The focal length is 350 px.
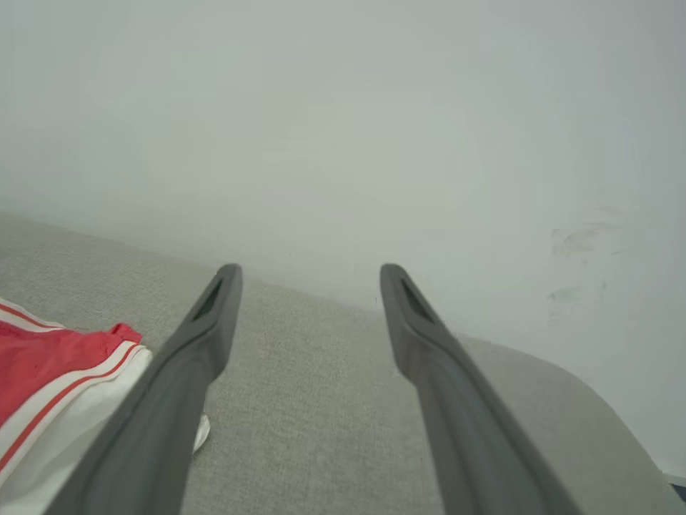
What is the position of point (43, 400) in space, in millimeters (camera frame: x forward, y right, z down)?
(168, -162, 78)

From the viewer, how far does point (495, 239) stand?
0.55m

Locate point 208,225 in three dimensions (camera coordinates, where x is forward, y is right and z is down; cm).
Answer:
(58.9, -23.7, -5.6)

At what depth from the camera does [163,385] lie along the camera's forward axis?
6.7cm

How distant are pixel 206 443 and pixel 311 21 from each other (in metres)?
0.51

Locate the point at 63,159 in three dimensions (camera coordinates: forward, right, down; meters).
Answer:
(0.565, -0.501, -0.176)

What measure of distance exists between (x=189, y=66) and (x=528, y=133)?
49.4cm

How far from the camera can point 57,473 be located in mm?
175

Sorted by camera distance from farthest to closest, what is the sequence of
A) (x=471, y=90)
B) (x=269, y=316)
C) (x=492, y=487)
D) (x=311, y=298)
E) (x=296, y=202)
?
(x=296, y=202)
(x=471, y=90)
(x=311, y=298)
(x=269, y=316)
(x=492, y=487)

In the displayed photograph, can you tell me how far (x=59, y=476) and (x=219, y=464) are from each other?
0.09m

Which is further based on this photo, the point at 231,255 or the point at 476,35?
the point at 231,255

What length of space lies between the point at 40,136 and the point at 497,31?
0.75 m

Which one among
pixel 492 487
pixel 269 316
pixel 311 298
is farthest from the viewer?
pixel 311 298

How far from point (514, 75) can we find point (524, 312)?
35.8 cm

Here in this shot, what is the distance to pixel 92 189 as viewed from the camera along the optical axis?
58.3cm

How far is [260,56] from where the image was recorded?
0.48 metres

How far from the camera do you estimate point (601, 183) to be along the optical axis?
50.5cm

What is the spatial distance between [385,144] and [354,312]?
25.3cm

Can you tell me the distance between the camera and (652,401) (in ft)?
2.09

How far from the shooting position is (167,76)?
49.9 cm

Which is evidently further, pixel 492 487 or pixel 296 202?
pixel 296 202

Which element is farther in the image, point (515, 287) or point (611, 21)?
point (515, 287)

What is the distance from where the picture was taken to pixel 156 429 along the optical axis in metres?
0.06
